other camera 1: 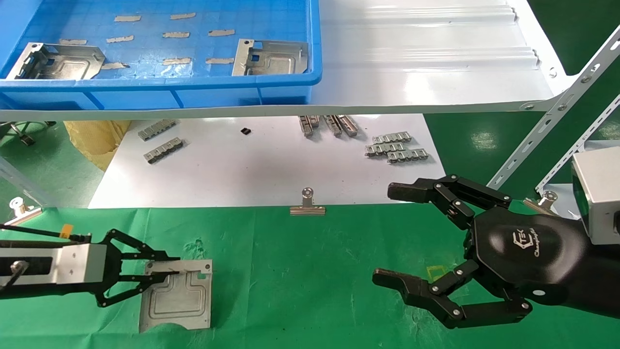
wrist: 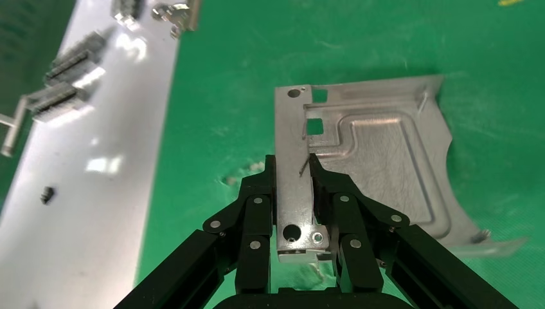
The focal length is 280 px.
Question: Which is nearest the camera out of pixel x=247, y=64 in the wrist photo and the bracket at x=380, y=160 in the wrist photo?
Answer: the bracket at x=380, y=160 in the wrist photo

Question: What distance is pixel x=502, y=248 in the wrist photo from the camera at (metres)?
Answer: 0.155 m

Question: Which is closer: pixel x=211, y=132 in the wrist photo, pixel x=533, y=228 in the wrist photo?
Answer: pixel x=533, y=228 in the wrist photo

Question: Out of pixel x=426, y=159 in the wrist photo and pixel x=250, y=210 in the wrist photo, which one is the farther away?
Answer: pixel x=426, y=159 in the wrist photo

